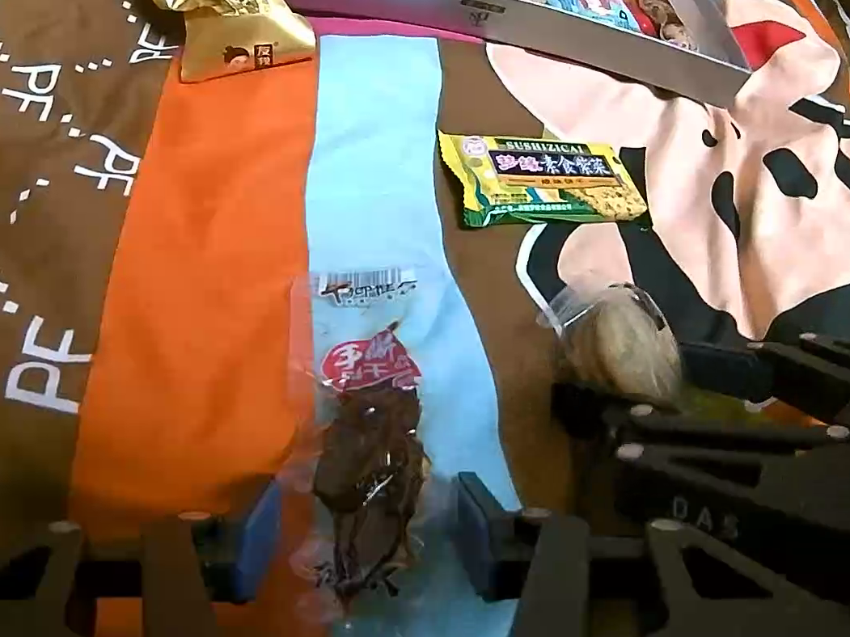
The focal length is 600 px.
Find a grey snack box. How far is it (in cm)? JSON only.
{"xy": [712, 74], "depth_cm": 29.6}
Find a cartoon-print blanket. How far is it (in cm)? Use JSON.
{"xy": [6, 264], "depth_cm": 16.9}
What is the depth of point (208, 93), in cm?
25.4
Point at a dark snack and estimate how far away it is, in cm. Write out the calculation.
Pixel: (370, 472)
Edge pixels: (314, 481), (417, 502)
Apparent size = √((417 - 314)² + (502 - 481)²) = 105 px
True size ≈ 2.6 cm
Depth = focal length · true size / apparent size = 600 · 2.6 / 105 = 14.9 cm
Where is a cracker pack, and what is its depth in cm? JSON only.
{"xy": [513, 180], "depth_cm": 27.1}
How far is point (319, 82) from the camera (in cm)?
26.1
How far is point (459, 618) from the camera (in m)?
0.141
